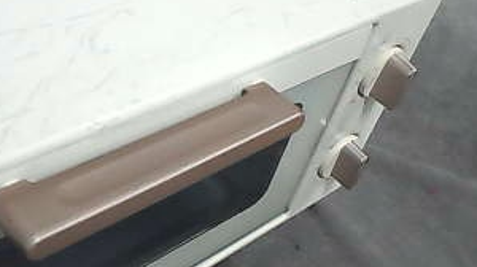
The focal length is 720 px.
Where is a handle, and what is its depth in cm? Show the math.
Position in the image: (143, 170)
Edges: (135, 142), (159, 201)
Size in pixels = √((159 − 135)² + (201 − 142)²) = 64 px
True size ≈ 2.6 cm
Depth = focal length × true size ÷ size in pixels = 720 × 2.6 ÷ 64 = 29.2 cm
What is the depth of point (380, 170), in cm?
61.1
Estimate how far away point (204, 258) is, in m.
0.448
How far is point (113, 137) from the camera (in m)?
0.272
